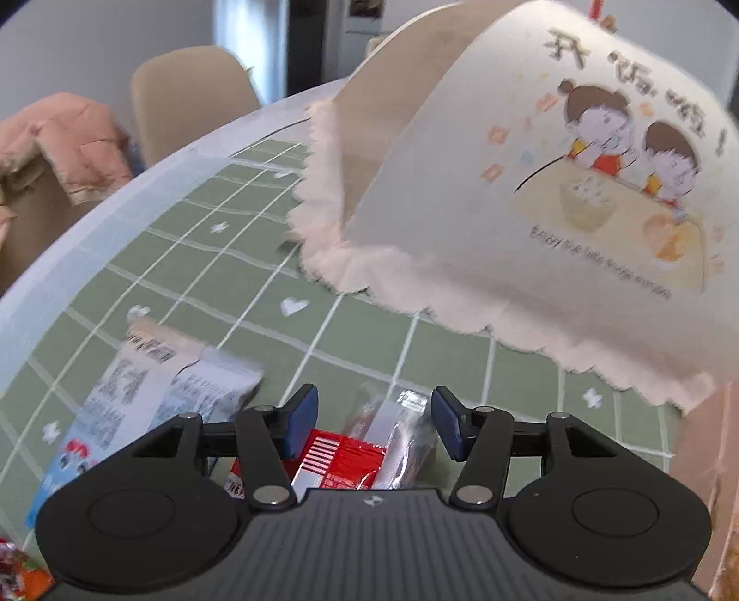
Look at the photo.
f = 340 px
- Q: distance between the surface at (208, 338) and the surface at (165, 89)?
(A) 29.8 inches
(B) 16.5 inches
- A
- The surface at (165, 89) — depth?
(A) 10.7 inches
(B) 22.1 inches
- B
- closest to cam between the surface at (583, 281) and the surface at (358, 173)?
(A) the surface at (583, 281)
(B) the surface at (358, 173)
- A
